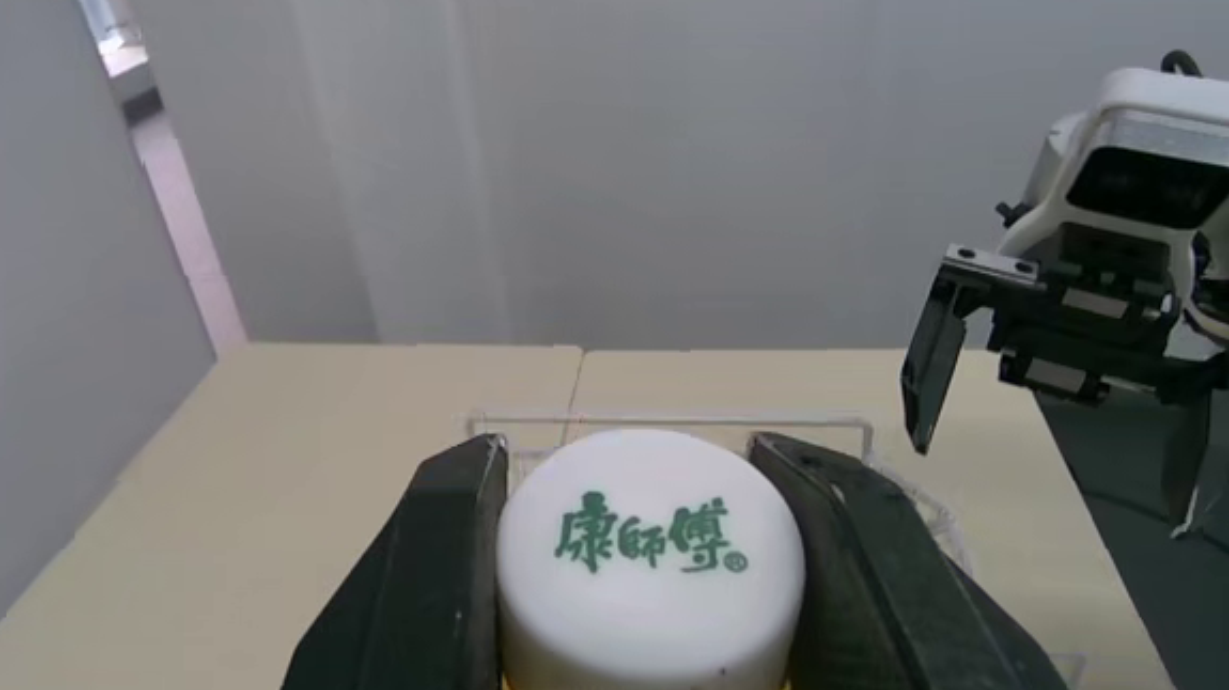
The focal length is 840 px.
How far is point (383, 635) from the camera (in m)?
0.063
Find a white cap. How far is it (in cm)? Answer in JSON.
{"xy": [650, 560], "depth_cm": 7.8}
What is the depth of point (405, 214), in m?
0.943
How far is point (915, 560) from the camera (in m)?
0.068
